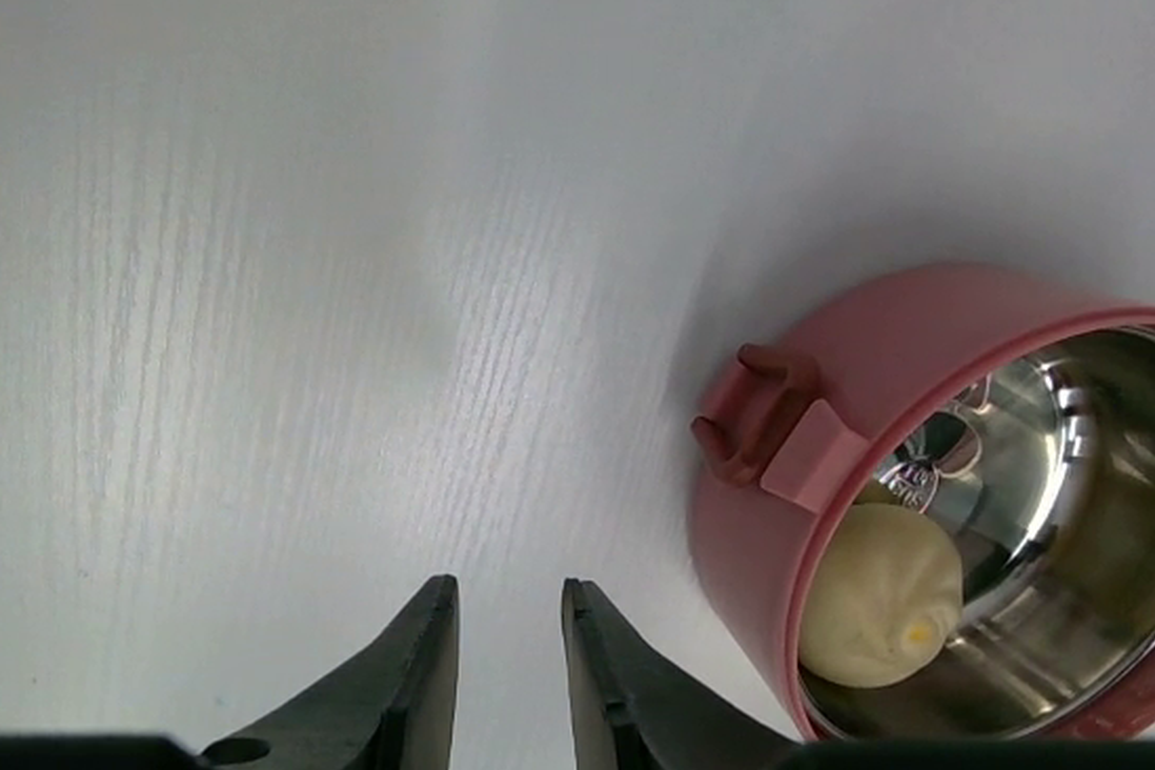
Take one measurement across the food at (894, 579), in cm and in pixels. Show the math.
Real size ≈ 5.5 cm
Edges: (852, 687), (919, 515)
Apparent size = √((919 - 852)² + (687 - 515)²) = 185 px
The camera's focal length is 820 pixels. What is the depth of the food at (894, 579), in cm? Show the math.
Depth = focal length × real size / apparent size = 820 × 5.5 / 185 = 24.4 cm
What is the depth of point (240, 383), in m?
0.214
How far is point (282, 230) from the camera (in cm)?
20.0
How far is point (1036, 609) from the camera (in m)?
0.260
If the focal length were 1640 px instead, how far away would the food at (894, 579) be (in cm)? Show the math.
Depth = focal length × real size / apparent size = 1640 × 5.5 / 185 = 48.8 cm
